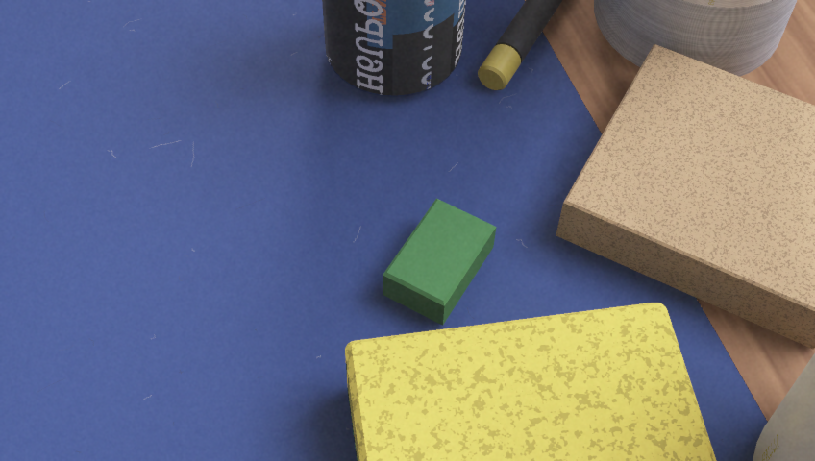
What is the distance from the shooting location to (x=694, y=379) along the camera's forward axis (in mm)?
356

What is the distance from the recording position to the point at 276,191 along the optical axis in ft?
1.296

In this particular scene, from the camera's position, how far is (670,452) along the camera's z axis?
308 mm

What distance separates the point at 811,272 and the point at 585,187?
0.077 meters

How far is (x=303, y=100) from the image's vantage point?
41.9 cm

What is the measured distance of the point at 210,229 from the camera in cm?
38.5

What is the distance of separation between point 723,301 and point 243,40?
0.208 meters

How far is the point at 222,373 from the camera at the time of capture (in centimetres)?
35.4

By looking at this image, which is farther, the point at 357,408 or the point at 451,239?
the point at 451,239

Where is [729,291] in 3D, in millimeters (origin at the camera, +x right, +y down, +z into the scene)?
(105, 20, 360)

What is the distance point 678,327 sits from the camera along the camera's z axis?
366 mm

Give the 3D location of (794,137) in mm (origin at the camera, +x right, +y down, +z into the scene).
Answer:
(135, -32, 384)

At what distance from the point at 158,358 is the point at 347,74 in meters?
0.129

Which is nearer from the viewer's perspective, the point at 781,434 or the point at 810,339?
the point at 781,434

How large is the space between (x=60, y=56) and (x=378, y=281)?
0.161 metres

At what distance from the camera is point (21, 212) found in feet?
1.273

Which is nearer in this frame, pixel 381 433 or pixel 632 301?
pixel 381 433

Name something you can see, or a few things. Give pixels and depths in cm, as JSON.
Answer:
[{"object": "block", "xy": [438, 261], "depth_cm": 36.2}]
